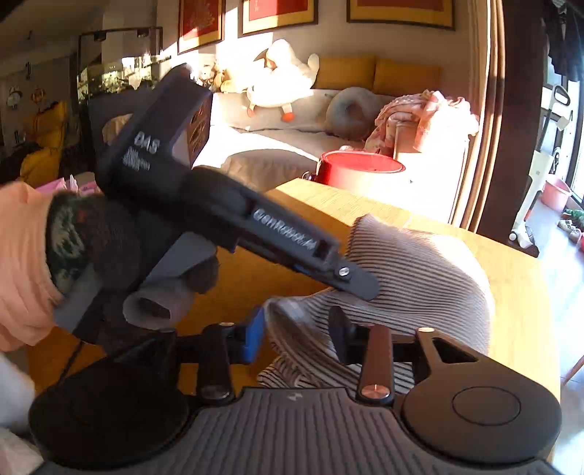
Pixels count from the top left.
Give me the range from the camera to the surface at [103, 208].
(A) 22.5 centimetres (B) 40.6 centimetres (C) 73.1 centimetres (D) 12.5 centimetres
(D) 12.5 centimetres
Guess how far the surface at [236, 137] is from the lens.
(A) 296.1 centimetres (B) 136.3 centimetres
(B) 136.3 centimetres
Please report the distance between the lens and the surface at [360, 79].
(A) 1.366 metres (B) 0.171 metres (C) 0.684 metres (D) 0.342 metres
(A) 1.366 metres
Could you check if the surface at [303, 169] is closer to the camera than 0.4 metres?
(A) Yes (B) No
(B) No
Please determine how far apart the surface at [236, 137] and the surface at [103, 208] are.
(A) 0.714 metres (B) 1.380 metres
(B) 1.380 metres
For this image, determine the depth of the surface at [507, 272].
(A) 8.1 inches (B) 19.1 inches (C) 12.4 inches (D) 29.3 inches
(C) 12.4 inches
